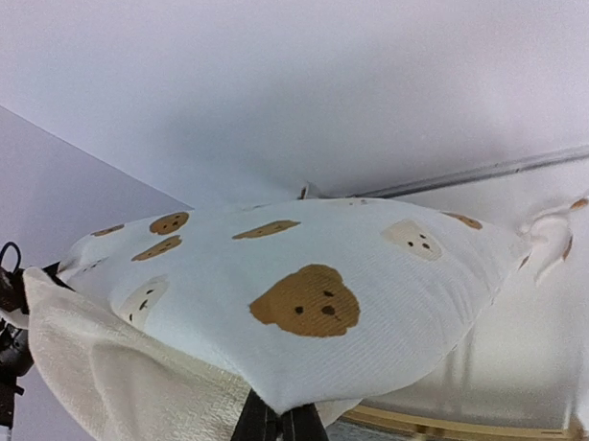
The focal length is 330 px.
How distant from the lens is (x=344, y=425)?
357 millimetres

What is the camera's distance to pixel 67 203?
24.08 inches

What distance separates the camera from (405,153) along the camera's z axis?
470 mm

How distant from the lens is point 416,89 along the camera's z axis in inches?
13.88

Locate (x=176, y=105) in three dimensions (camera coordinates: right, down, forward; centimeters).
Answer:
(-18.0, -17.7, 46.6)

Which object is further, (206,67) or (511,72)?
(206,67)

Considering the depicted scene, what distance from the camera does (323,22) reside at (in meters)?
0.296

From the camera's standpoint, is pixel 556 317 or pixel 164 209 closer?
pixel 556 317

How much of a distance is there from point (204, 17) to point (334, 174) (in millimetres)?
337

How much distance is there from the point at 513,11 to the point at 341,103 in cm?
24.0

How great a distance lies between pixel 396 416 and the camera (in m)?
0.310

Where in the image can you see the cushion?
[301,278]

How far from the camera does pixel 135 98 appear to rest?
45.6 centimetres

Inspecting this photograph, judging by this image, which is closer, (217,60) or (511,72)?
(511,72)

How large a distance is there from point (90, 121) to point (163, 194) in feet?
0.978

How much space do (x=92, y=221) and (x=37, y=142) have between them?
22.8 centimetres

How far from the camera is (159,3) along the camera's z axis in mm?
292

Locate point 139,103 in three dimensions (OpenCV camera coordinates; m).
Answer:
(-0.248, -0.189, 0.467)
